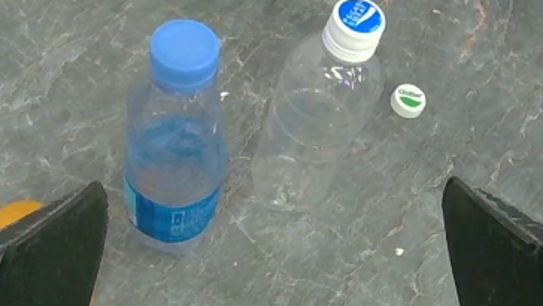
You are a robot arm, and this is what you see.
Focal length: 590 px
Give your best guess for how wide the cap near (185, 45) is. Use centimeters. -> That'd be about 3.1 centimetres.
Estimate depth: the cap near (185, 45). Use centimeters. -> Maybe 27.0 centimetres.
